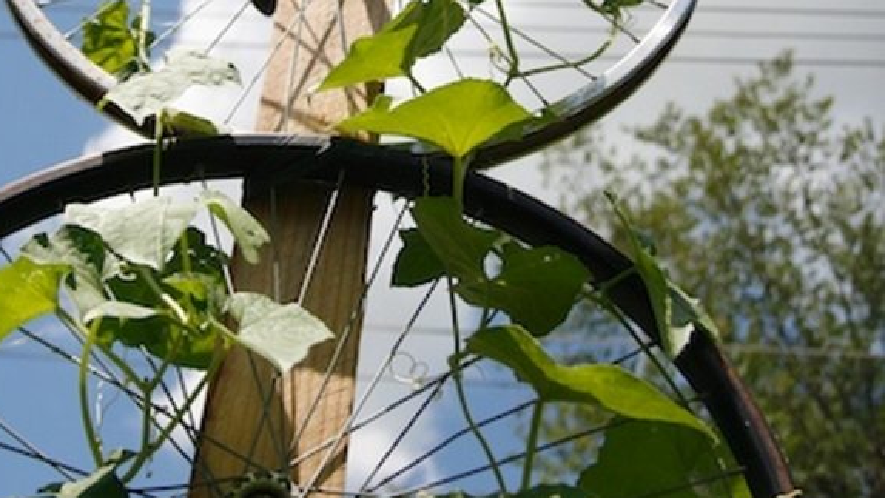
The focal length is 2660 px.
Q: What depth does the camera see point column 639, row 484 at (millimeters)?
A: 1650 millimeters.
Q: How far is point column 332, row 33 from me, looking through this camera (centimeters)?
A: 201.7 centimeters.
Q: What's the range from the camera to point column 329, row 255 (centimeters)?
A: 184.1 centimeters.
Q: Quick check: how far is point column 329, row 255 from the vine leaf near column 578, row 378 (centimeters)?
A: 30.3 centimeters.
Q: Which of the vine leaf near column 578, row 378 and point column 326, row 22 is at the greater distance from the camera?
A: Point column 326, row 22.
